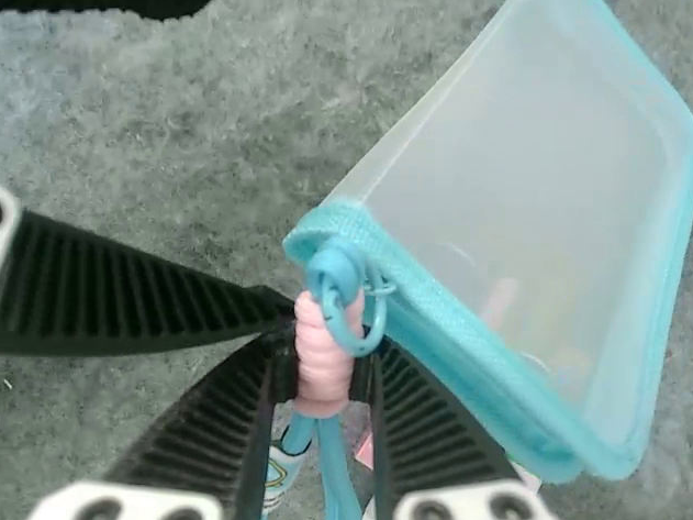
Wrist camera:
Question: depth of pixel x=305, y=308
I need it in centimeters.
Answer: Roughly 10.3 cm from the viewpoint.

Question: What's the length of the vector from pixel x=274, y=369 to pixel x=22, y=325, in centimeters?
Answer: Looks like 5.0 cm.

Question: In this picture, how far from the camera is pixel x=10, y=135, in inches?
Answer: Somewhere near 8.8 in.

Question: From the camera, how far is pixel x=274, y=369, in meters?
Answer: The depth is 0.109 m.

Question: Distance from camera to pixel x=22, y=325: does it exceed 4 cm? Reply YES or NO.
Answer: YES

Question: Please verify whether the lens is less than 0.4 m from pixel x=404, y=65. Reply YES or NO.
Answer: YES

